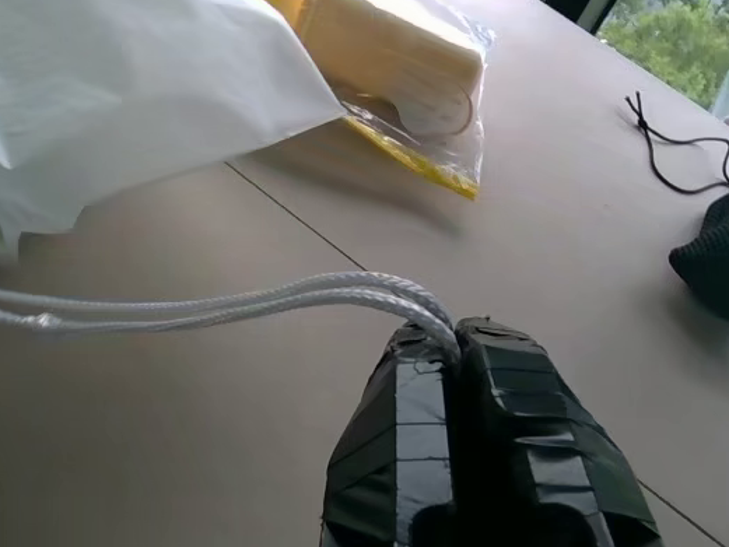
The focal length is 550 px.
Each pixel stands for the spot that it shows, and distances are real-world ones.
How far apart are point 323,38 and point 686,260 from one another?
0.255 meters

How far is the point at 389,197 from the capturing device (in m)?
0.301

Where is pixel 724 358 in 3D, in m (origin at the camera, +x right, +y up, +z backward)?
(0.206, -0.049, -0.307)

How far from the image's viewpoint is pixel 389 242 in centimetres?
28.1

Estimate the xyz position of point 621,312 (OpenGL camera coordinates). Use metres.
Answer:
(0.144, -0.022, -0.305)

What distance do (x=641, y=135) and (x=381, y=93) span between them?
24.5 cm

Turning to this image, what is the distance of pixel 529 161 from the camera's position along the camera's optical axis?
367 millimetres

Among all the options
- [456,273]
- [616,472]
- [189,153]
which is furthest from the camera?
[456,273]

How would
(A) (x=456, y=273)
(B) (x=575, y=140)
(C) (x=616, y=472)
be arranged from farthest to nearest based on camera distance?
(B) (x=575, y=140) → (A) (x=456, y=273) → (C) (x=616, y=472)

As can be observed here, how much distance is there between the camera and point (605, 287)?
0.314 metres

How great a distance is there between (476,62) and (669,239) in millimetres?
177

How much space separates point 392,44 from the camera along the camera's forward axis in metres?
0.327

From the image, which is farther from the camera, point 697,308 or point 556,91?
point 556,91

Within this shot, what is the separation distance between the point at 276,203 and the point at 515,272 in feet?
0.431

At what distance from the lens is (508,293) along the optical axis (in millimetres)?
286

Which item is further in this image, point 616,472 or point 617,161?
point 617,161

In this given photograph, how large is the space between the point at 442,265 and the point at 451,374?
0.209 meters

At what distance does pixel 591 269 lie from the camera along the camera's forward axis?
0.320 meters

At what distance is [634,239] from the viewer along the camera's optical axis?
353 millimetres

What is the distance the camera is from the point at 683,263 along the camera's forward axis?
333 millimetres

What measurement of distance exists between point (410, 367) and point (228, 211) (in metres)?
0.206

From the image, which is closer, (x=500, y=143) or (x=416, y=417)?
(x=416, y=417)

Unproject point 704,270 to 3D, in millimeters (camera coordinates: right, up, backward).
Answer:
(206, 2, -327)
